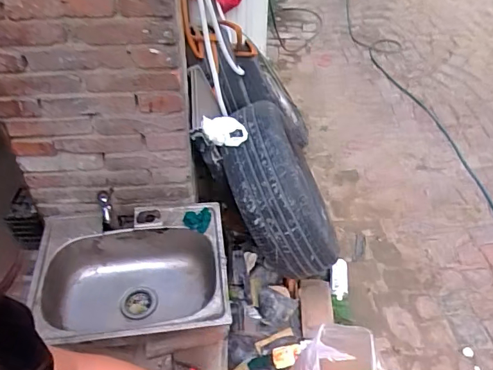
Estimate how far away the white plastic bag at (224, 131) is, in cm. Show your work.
Edges: (202, 131), (247, 132)
True span ≈ 15.4 cm
Span in the image = √((247 − 202)² + (132 − 131)²) = 45 px
Focal length ≈ 450 px
Depth = focal length × true span / span in the image = 450 × 15.4 / 45 = 154.0 cm
